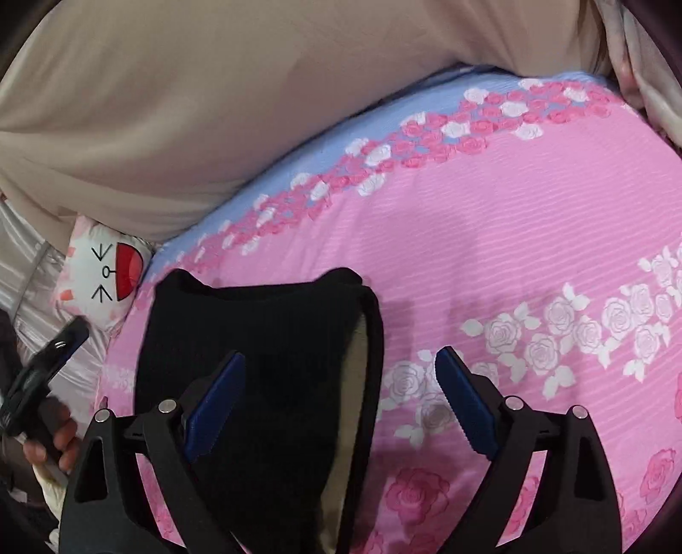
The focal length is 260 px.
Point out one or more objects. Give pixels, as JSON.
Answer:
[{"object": "pillow", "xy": [104, 272]}]

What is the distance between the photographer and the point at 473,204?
0.625 ft

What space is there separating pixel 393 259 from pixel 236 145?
0.322 metres

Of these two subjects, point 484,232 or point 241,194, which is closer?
point 484,232

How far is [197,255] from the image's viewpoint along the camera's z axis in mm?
483

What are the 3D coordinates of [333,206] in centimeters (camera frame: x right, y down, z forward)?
(-0.6, -8.4, 29.4)

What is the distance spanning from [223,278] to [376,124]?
0.323 meters

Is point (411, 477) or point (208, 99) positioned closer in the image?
point (411, 477)

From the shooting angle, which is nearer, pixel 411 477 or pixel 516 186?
pixel 411 477

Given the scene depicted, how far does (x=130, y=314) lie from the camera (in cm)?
64.2

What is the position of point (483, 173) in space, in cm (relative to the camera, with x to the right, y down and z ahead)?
(13.1, -9.7, 19.9)

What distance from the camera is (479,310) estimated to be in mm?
148

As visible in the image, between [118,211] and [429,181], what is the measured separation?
71.8 centimetres

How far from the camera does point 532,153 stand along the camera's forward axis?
0.177 m

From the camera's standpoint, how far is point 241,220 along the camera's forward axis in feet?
1.421

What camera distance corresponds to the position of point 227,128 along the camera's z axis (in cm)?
31.6

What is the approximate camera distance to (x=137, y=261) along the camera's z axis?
66.6cm

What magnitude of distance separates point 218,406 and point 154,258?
86.6 cm
